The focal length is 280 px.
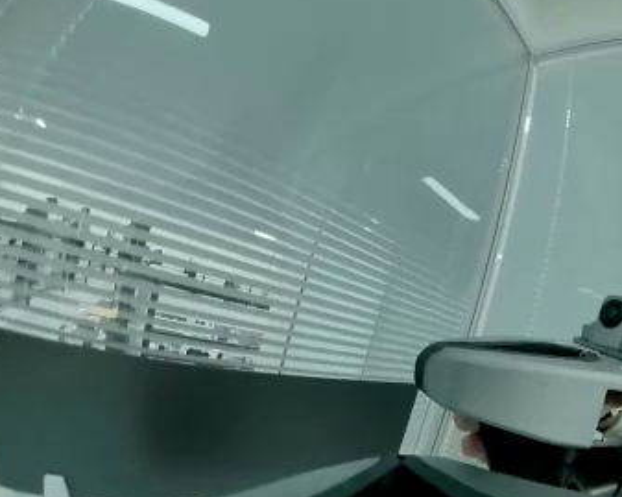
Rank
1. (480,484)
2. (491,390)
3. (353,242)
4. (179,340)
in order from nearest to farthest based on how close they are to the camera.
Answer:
(480,484) < (491,390) < (179,340) < (353,242)

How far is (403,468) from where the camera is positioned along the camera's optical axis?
7.3 cm

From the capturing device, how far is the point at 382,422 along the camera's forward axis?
1.709ft

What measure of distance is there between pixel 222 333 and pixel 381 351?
1.037ft

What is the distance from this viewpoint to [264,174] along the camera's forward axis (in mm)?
446

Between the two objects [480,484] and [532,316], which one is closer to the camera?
[480,484]

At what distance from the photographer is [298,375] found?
46.0 cm

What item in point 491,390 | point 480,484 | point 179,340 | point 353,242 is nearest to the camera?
point 480,484

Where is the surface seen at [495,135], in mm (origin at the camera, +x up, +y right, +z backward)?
(335, 467, -650)

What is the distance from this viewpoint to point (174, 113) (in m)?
0.391

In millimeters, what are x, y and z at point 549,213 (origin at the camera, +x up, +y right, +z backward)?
(117, 542, -515)

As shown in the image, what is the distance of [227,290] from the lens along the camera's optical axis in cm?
42.6

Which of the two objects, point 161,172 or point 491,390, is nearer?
point 491,390

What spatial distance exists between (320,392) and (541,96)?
977 mm

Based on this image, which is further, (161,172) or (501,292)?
(501,292)

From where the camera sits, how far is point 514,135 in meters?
0.672

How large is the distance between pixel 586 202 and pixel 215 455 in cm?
90.4

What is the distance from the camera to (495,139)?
650 millimetres

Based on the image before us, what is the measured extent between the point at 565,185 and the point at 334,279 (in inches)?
23.20

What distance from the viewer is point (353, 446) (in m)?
0.493

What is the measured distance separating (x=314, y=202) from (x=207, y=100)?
220 mm

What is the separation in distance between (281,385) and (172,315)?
20.5cm

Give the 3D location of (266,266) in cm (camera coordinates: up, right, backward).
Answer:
(-2.8, -6.9, -45.1)
